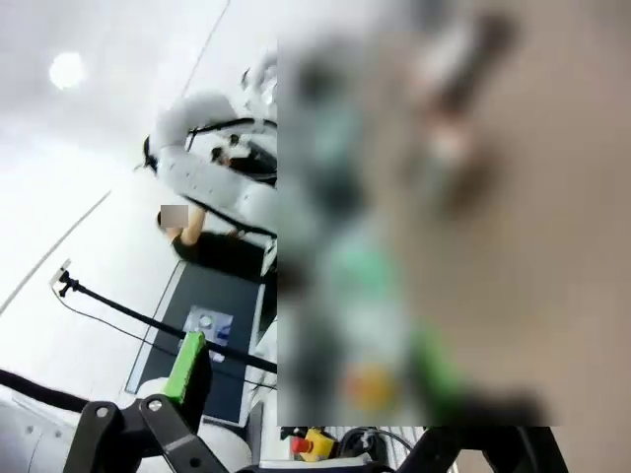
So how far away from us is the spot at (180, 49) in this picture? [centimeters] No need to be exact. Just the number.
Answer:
341
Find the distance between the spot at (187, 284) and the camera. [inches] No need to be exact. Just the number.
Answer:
50
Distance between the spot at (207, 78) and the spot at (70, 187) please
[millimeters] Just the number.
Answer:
1912
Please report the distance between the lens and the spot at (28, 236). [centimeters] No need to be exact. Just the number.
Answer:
220
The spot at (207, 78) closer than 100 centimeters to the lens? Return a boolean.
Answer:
false
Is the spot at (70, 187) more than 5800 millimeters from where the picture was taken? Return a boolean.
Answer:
false
